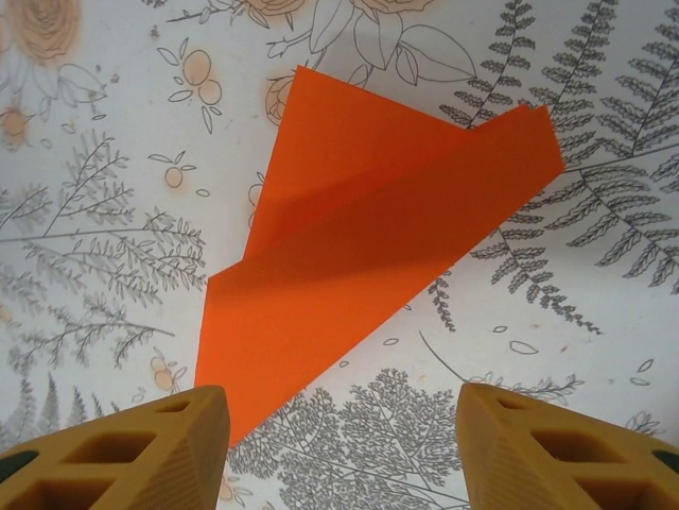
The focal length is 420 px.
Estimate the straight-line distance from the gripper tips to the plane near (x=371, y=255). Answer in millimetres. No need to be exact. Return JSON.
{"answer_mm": 46}
